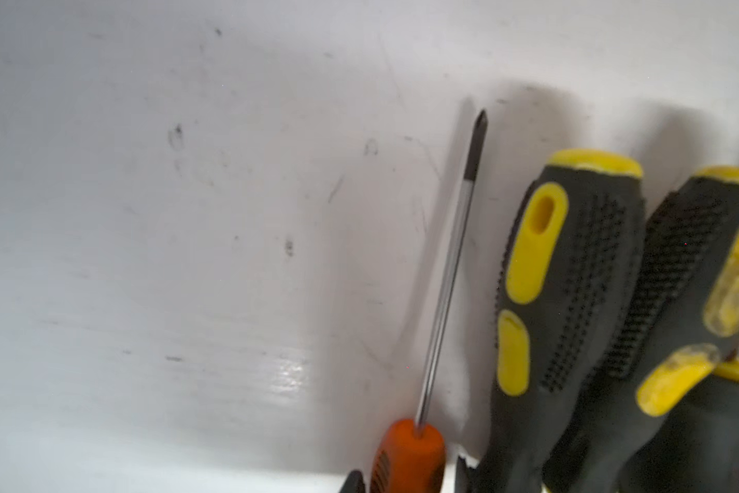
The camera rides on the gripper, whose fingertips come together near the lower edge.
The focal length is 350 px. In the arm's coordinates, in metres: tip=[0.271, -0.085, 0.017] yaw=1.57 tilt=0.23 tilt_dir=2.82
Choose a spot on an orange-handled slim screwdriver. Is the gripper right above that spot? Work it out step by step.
Orange-handled slim screwdriver: pixel (440, 305)
Spot straight below the gripper: (410, 483)
Offset right in the image ≈ 0.008 m
Offset up in the image ≈ 0.046 m
Image right, in the arm's axes = (cos(yaw), sin(yaw)) = (cos(1.57), sin(1.57)) = (0.001, 1.000)
Image up, in the arm's axes = (-sin(yaw), cos(yaw)) = (-1.000, 0.001)
Move = offset right × image right + offset up × image up = 0.008 × (0.001, 1.000) + 0.046 × (-1.000, 0.001) = (-0.046, 0.008) m
Goal = tip + move = (0.271, -0.085) + (-0.046, 0.008) = (0.225, -0.077) m
Distance to move = √((-0.046)² + 0.008²) = 0.047 m
Lined up (within 0.02 m)? 0.047 ≥ 0.02, so no
